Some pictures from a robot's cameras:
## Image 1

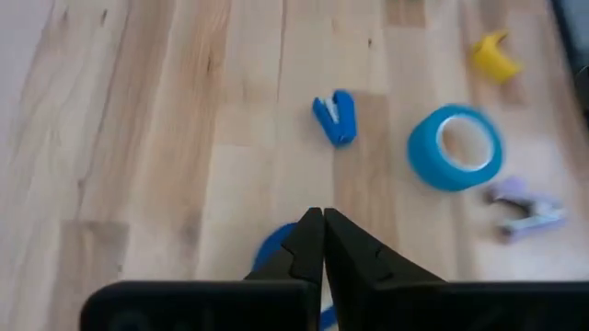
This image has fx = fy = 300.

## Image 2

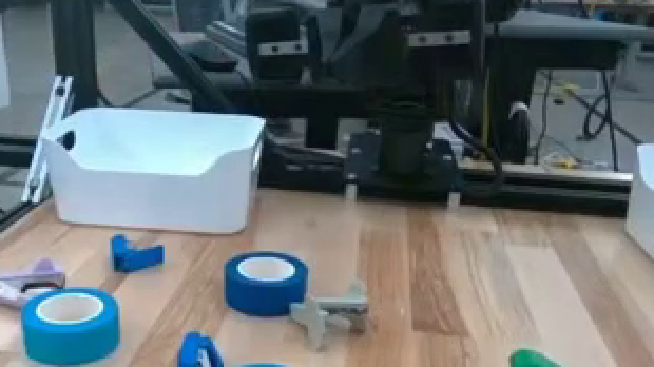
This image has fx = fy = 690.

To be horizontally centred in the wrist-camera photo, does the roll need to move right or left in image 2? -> right
